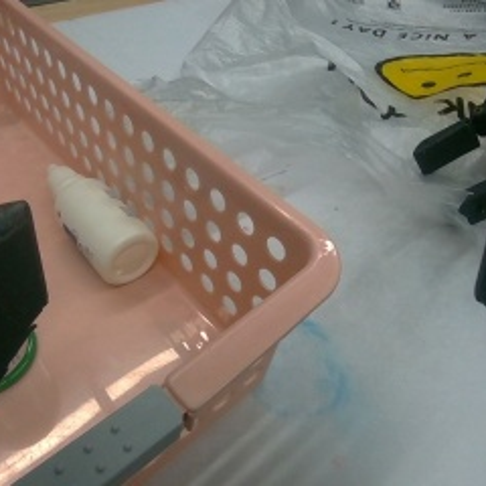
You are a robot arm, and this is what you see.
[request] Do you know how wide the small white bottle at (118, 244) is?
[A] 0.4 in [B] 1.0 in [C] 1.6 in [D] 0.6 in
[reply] [B]
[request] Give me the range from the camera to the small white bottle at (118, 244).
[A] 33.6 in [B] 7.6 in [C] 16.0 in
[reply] [B]
